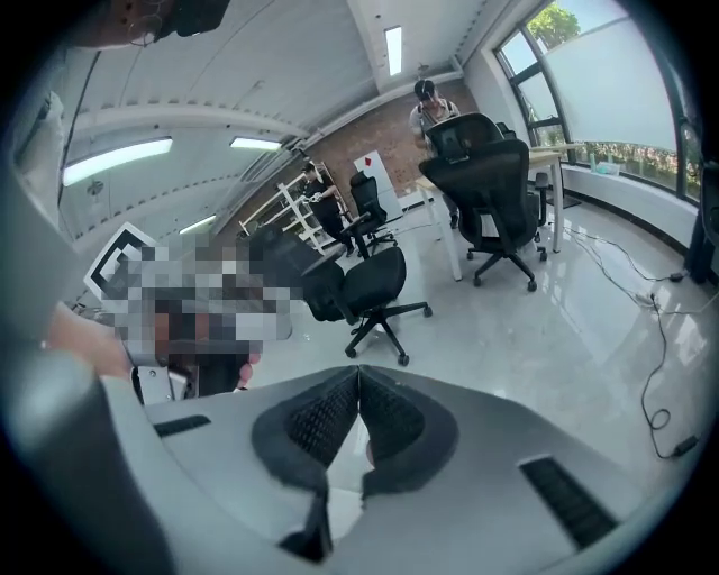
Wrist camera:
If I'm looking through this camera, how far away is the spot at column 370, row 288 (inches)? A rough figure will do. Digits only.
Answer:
33
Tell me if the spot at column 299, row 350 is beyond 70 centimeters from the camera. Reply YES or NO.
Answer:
YES
